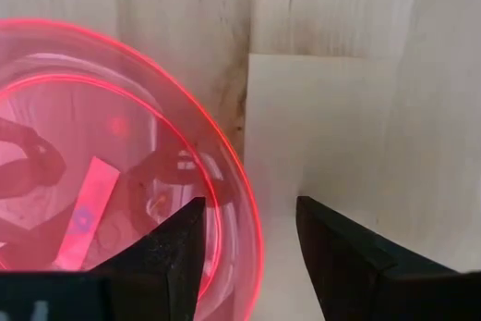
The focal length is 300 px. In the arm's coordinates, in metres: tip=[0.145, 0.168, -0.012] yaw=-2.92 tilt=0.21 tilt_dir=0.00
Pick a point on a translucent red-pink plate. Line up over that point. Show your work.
Translucent red-pink plate: pixel (72, 173)
Spot straight below the gripper: (256, 207)
Offset right in the image: about -0.072 m
Offset up in the image: about 0.009 m
Image right, in the arm's axes = (cos(yaw), sin(yaw)) = (cos(-2.92), sin(-2.92)) = (-0.976, -0.220)
Image up, in the arm's axes = (-sin(yaw), cos(yaw)) = (0.220, -0.976)
Move = offset right * image right + offset up * image up = -0.072 * (-0.976, -0.220) + 0.009 * (0.220, -0.976) = (0.072, 0.007) m
New position = tip + move = (0.145, 0.168) + (0.072, 0.007) = (0.217, 0.175) m
Distance to move = sqrt(0.072^2 + 0.007^2) = 0.072 m
Already lined up (within 0.02 m)? 0.072 >= 0.02, so no
